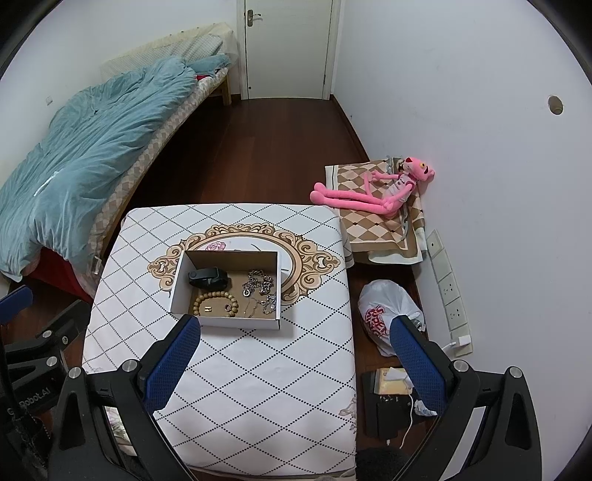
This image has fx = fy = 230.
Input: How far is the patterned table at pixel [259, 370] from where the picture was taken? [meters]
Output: approximately 0.343 m
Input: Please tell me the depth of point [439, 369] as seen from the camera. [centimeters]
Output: approximately 6.4 cm
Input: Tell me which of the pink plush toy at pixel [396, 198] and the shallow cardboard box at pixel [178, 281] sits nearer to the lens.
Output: the shallow cardboard box
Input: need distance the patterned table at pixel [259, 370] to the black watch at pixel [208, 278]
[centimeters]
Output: approximately 18.1 cm
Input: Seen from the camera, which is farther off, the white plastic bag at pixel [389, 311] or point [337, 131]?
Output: point [337, 131]
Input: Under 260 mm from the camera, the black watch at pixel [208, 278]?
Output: no
